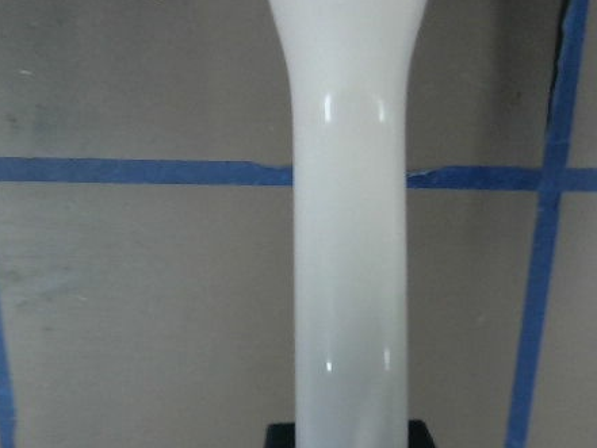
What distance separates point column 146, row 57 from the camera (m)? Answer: ~0.240 m
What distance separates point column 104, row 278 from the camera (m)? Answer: ~0.268 m
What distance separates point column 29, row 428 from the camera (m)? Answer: ~0.290 m
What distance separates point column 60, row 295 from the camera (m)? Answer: ~0.270 m
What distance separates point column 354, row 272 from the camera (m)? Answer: ~0.124 m
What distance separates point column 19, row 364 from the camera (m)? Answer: ~0.280 m
